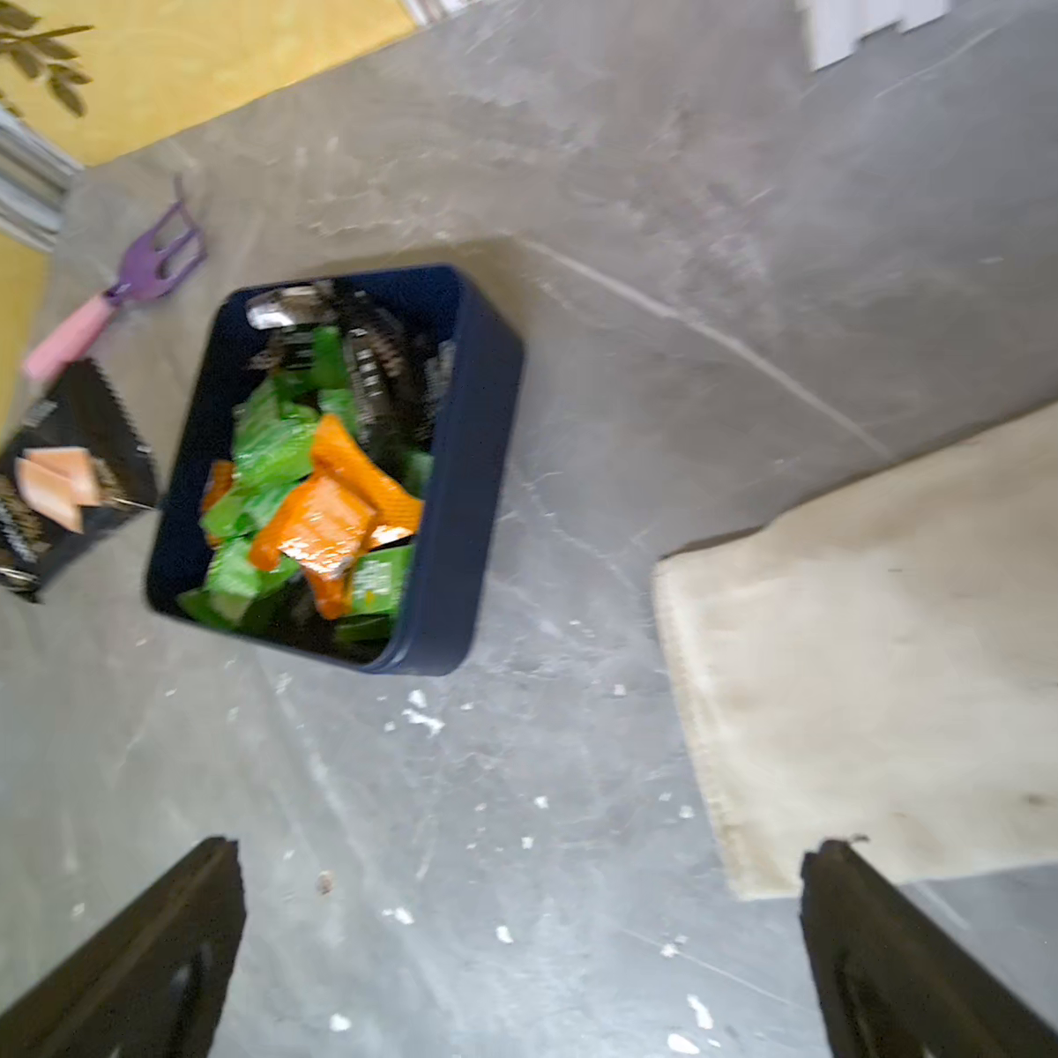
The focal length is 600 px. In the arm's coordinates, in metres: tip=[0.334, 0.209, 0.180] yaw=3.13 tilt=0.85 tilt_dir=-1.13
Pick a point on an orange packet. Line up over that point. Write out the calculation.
Orange packet: at (319, 526)
Where the gripper would land: (700, 779)
Error right in the picture ≈ -0.169 m
Error up in the picture ≈ 0.107 m
Picture right, in the arm's axes = (cos(yaw), sin(yaw)) = (cos(3.13), sin(3.13)) = (-1.000, 0.012)
Picture up, in the arm's axes = (-sin(yaw), cos(yaw)) = (-0.012, -1.000)
Move = error right × picture right + error up × picture up = -0.169 × (-1.000, 0.012) + 0.107 × (-0.012, -1.000) = (0.168, -0.109) m
Target = tip + move = (0.334, 0.209) + (0.168, -0.109) = (0.502, 0.100) m
Length of the move = √(0.168² + (-0.109)²) = 0.200 m
Lined up before the move (within 0.02 m)? 0.200 ≥ 0.02, so no
